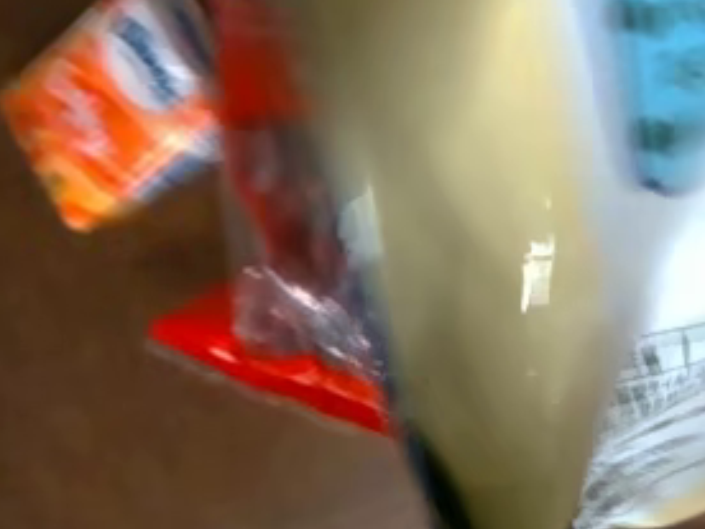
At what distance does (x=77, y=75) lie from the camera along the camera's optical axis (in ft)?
0.937

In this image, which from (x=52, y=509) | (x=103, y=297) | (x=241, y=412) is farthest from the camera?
(x=52, y=509)

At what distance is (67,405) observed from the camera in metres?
0.349

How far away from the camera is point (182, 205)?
310mm

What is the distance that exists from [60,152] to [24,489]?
149 mm

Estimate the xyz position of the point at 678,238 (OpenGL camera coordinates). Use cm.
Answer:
(8.6, 0.7, -20.8)

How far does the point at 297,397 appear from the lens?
0.869 feet

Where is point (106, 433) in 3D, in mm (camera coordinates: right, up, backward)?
(-91, -64, -342)

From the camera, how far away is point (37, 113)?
298 mm

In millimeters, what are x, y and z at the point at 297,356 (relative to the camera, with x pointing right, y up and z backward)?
(-15, -27, -258)

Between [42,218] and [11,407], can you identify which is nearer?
[42,218]

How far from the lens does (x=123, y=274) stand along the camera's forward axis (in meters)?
0.326

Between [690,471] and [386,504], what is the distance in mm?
105

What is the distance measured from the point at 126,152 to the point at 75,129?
21 mm

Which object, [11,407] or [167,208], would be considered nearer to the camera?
[167,208]

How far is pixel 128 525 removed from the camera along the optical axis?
1.128ft

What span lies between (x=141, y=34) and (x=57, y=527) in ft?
0.666

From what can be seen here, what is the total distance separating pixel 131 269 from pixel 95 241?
0.060ft

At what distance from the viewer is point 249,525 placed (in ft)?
1.044

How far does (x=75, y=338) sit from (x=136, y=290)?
0.036m

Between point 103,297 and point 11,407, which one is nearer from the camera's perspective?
point 103,297

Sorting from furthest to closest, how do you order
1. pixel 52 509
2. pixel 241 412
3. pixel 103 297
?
pixel 52 509 → pixel 103 297 → pixel 241 412

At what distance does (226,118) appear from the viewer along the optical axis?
0.863 feet
